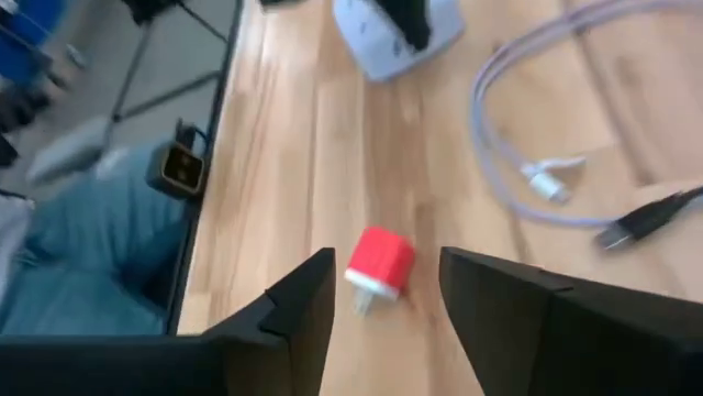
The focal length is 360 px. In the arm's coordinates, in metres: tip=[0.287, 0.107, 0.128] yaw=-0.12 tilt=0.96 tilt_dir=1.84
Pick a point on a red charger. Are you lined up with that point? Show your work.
Red charger: at (376, 264)
Spot straight below the gripper: (474, 325)
Offset right in the image ≈ -0.046 m
Offset up in the image ≈ 0.035 m
Image right, in the arm's axes = (cos(yaw), sin(yaw)) = (cos(-0.12), sin(-0.12)) = (0.993, -0.120)
Image up, in the arm's axes = (-sin(yaw), cos(yaw)) = (0.120, 0.993)
Move = offset right · image right + offset up · image up = -0.046 · (0.993, -0.120) + 0.035 · (0.120, 0.993) = (-0.041, 0.040) m
New position = tip + move = (0.287, 0.107) + (-0.041, 0.040) = (0.246, 0.147) m
Length of the move = √((-0.041)² + 0.040²) = 0.057 m
Lined up (within 0.02 m)? 0.057 ≥ 0.02, so no
